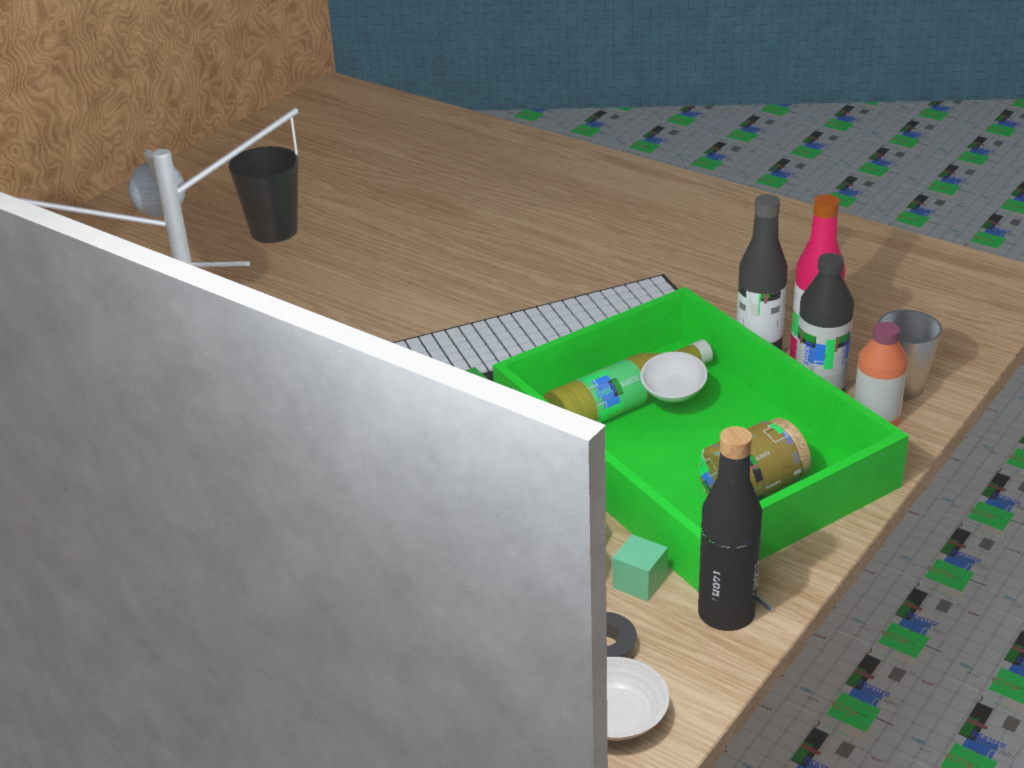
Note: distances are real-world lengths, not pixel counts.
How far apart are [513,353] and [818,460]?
0.426 metres

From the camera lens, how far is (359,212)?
233.2 centimetres

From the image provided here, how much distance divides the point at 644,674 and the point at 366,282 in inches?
34.19

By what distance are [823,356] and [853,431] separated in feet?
0.383

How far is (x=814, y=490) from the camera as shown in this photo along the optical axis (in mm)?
1640

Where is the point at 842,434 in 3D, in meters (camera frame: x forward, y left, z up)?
(1.779, -0.390, -0.060)

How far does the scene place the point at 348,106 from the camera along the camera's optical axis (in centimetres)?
265.2

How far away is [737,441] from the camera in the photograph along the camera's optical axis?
1444 mm

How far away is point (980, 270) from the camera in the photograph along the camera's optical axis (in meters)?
2.116

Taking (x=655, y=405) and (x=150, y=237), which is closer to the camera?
(x=655, y=405)

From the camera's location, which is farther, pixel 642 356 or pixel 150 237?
pixel 150 237

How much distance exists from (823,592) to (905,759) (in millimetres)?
771

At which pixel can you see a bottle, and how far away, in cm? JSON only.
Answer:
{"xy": [730, 539], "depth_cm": 148.8}

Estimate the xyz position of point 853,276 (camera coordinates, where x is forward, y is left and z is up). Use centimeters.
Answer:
(211.7, -48.0, 15.1)

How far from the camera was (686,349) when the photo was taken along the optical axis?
1901mm

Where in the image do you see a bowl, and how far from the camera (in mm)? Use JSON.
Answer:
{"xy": [674, 376], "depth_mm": 1853}

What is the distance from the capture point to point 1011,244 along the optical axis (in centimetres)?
344.8

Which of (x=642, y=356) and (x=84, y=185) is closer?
(x=642, y=356)

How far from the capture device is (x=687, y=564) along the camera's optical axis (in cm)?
160.7
